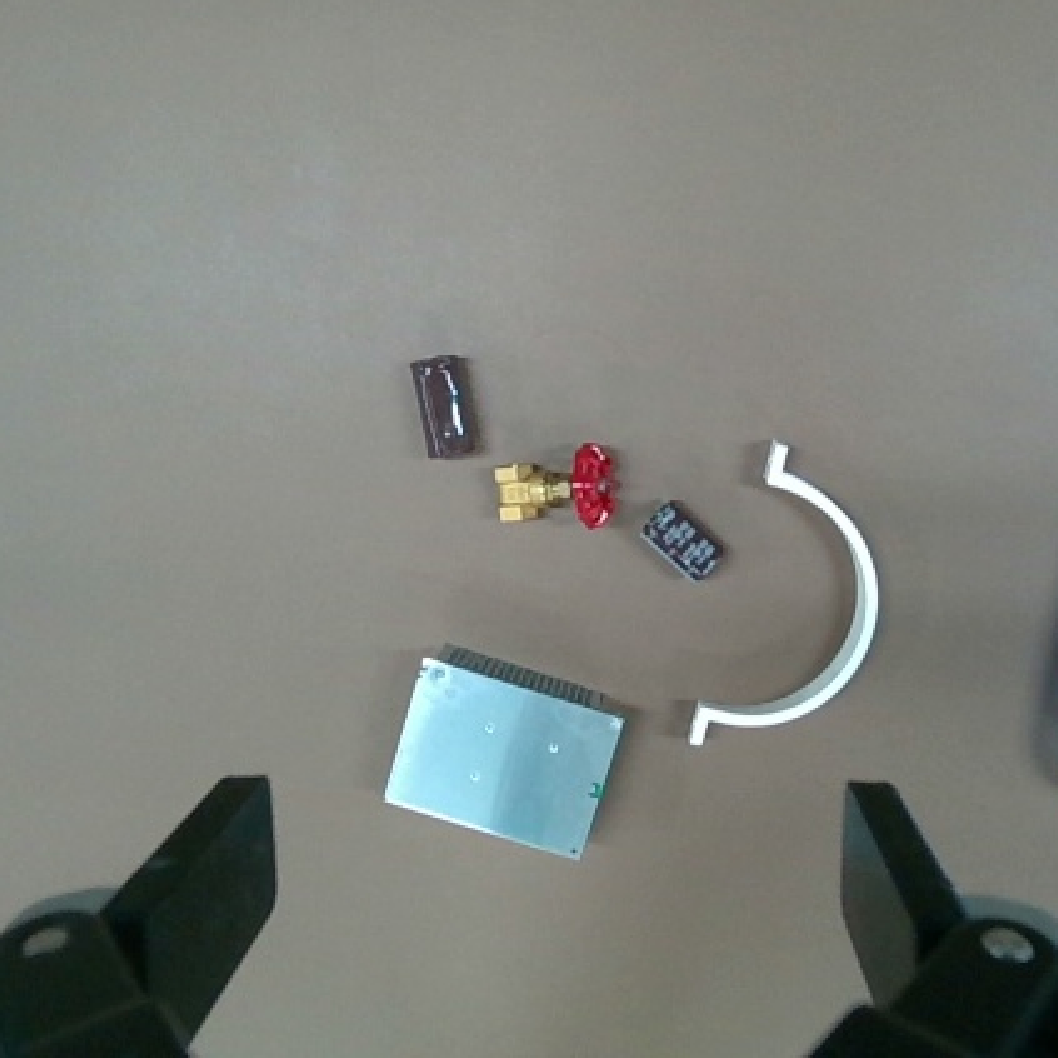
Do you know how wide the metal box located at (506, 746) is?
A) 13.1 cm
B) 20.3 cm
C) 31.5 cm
A
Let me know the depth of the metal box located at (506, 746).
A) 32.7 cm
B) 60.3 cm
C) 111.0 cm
B
